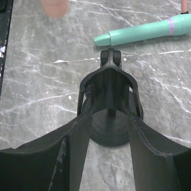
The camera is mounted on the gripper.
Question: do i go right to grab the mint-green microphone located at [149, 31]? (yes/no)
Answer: Yes.

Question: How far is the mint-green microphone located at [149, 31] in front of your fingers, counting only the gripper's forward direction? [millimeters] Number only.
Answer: 262

